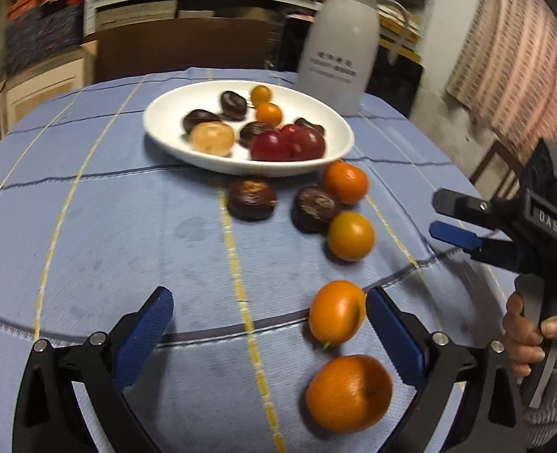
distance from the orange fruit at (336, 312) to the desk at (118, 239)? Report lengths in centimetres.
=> 16.3 cm.
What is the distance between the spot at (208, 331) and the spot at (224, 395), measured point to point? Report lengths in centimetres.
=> 4.1 cm.
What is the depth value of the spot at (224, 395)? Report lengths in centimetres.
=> 10.5 cm.
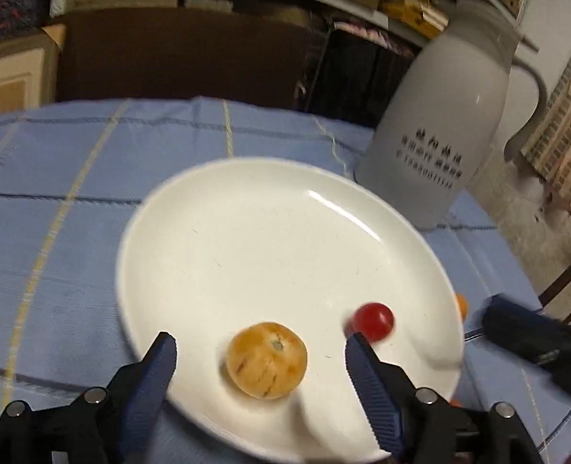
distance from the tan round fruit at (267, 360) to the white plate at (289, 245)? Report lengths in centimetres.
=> 12.6 cm.
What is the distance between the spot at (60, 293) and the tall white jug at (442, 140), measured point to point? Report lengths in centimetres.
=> 37.4 cm.
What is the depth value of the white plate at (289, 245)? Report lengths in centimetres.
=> 24.5 cm.
